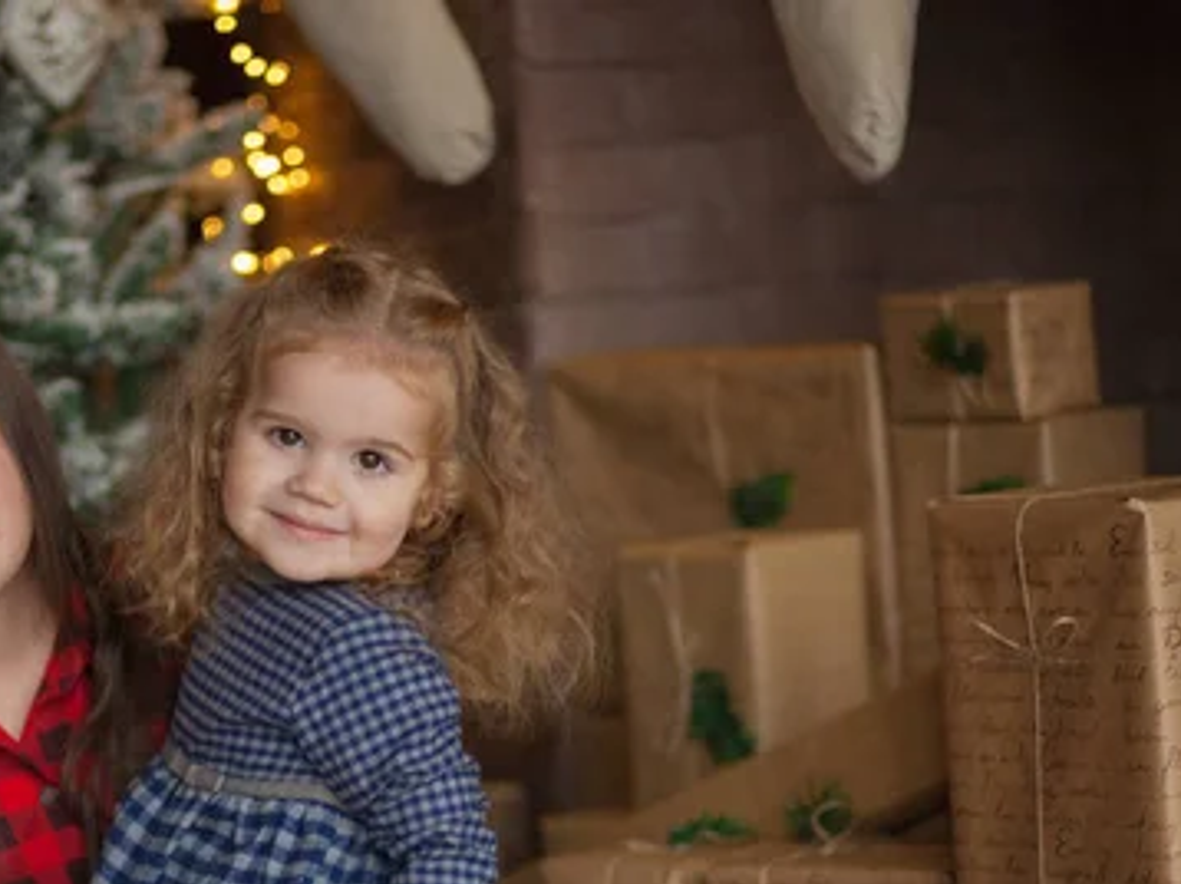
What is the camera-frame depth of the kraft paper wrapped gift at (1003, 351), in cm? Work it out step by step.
Edge pixels: (884, 360), (1096, 344)
Actual span across the line of sight ≈ 21.2 cm
Apparent span = √((1096 - 884)² + (360 - 344)²) = 213 px
Focal length ≈ 2910 px
Distance from the camera = focal length · actual span / apparent span = 2910 · 21.2 / 213 = 289.6 cm
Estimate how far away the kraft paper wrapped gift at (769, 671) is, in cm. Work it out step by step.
Edge pixels: (648, 541), (648, 804)
Actual span across the line of sight ≈ 25.8 cm
Apparent span = 804 - 541 = 263 px
Distance from the camera = focal length · actual span / apparent span = 2910 · 25.8 / 263 = 285.5 cm
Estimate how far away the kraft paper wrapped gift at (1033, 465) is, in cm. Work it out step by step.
Edge pixels: (921, 421), (921, 670)
Actual span across the line of sight ≈ 25.0 cm
Apparent span = 670 - 421 = 249 px
Distance from the camera = focal length · actual span / apparent span = 2910 · 25.0 / 249 = 292.2 cm
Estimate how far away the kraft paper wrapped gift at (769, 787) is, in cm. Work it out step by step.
Edge pixels: (630, 837), (942, 685)
Actual span across the line of sight ≈ 31.8 cm
Apparent span = √((942 - 630)² + (837 - 685)²) = 347 px
Distance from the camera = focal length · actual span / apparent span = 2910 · 31.8 / 347 = 266.7 cm
